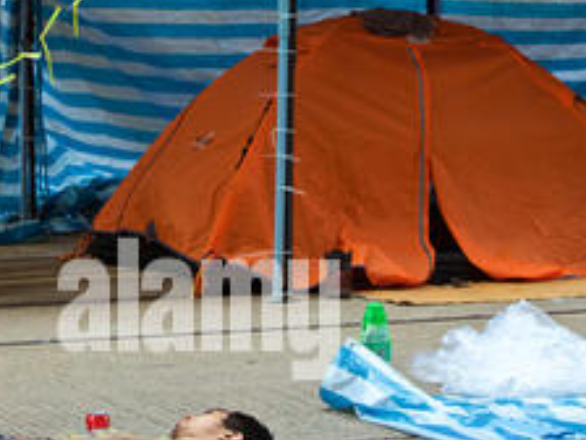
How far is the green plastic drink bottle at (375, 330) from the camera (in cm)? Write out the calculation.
Opposite edges: (378, 300), (378, 356)
True size: about 20.8 cm
Apparent size = 356 - 300 = 56 px
Focal length: about 1780 px
Distance = focal length * true size / apparent size = 1780 * 20.8 / 56 = 661.1 cm
